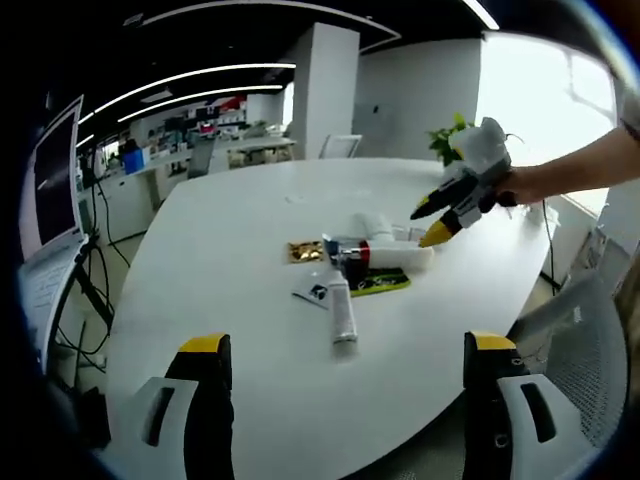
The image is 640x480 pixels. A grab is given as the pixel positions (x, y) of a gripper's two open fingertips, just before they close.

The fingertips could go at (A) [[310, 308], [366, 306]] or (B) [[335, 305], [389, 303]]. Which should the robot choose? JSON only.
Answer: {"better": "A", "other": "finger_hits_object"}

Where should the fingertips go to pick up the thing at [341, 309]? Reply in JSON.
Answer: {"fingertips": [[319, 307], [357, 306]]}

